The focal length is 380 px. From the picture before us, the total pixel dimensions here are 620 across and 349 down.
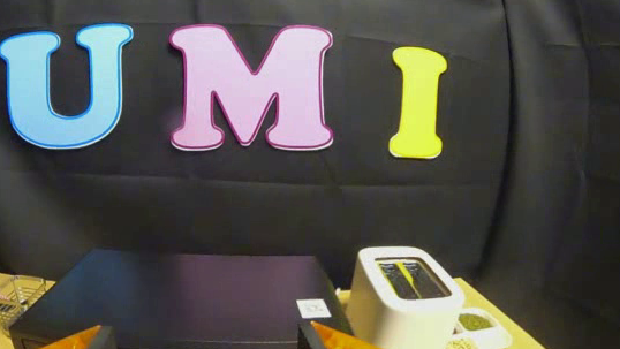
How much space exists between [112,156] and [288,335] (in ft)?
1.998

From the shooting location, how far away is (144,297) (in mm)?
338

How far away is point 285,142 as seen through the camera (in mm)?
818

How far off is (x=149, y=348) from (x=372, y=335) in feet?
1.000

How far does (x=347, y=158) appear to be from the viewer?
0.865 metres

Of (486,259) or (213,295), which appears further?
(486,259)

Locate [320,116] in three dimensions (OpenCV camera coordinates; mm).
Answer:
(28, -145, 834)

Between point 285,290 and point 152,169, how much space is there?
49.1 centimetres

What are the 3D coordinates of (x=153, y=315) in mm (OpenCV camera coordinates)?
(-138, 153, 307)

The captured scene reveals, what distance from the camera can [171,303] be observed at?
0.336 meters

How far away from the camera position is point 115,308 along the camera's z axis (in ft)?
1.010

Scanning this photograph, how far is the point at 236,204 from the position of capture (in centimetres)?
80.4

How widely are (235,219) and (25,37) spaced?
2.239 ft

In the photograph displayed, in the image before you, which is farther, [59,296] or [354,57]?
[354,57]

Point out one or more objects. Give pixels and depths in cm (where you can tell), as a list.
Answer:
- small wire basket (16, 297)
- white dish (477, 336): 53.2 cm
- white pop-up toaster (405, 302): 43.1 cm
- toaster oven (183, 323): 30.3 cm

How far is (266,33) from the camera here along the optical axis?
0.777 m

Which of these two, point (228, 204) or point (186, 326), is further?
point (228, 204)

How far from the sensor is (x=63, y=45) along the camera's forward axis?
0.646 metres
